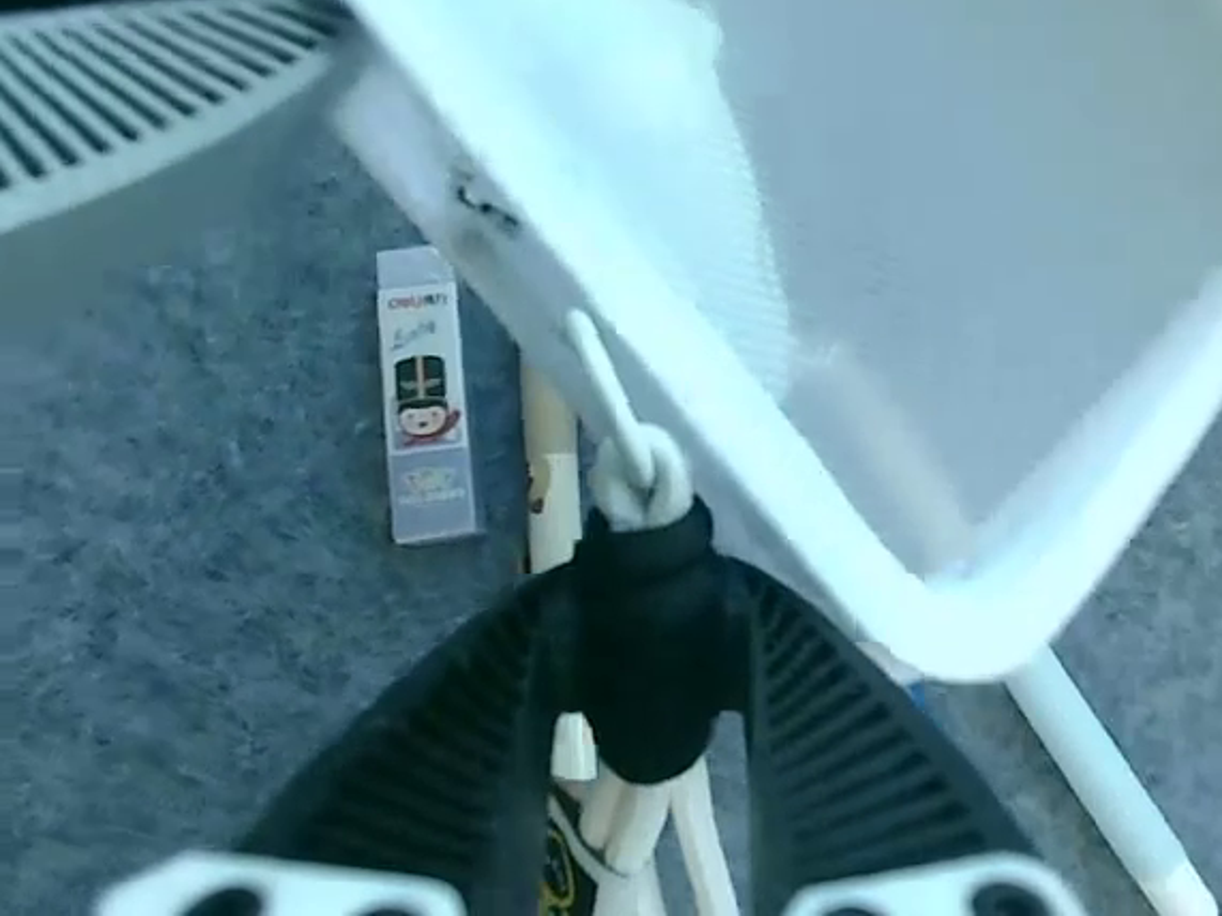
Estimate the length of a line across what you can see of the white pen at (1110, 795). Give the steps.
Actual size ≈ 1.2 cm
Opposite edges: (1087, 811), (1137, 778)
Size in pixels = √((1137 − 1087)² + (811 − 778)²) = 60 px
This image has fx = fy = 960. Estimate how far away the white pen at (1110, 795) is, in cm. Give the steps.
Distance from the camera = focal length × actual size ÷ size in pixels = 960 × 1.2 ÷ 60 = 19.2 cm
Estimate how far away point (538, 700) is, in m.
0.10
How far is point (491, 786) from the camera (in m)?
0.09
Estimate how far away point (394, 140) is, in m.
0.14
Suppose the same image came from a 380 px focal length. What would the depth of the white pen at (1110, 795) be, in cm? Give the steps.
Distance from the camera = focal length × actual size ÷ size in pixels = 380 × 1.2 ÷ 60 = 7.6 cm
